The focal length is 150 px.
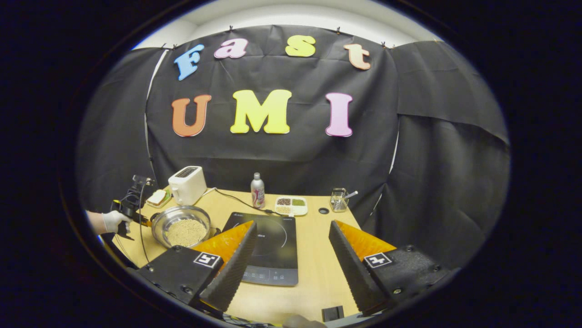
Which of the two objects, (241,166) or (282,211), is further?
(241,166)

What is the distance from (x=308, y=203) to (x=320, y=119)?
524 mm

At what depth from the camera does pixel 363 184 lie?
880 millimetres

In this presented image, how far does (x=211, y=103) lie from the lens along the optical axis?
0.712m

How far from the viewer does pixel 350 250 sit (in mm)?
86

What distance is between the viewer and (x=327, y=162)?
2.767ft

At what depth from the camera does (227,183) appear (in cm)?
88.1

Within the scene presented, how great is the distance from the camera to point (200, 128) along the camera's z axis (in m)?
0.753

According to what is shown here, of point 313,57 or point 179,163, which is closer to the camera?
point 313,57

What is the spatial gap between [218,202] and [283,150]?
0.486 metres

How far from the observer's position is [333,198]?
699mm

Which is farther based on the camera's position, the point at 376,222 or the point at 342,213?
the point at 376,222

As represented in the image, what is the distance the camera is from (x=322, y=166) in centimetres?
85.3

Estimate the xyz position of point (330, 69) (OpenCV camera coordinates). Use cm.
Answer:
(22.7, -64.9, 65.3)

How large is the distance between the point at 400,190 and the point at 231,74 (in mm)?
1312

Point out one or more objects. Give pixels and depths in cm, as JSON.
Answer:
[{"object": "induction cooktop", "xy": [271, 248], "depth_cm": 40.0}]

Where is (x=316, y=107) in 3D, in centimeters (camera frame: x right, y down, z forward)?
(13.6, -37.0, 74.2)

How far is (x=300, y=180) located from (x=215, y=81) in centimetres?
89.4
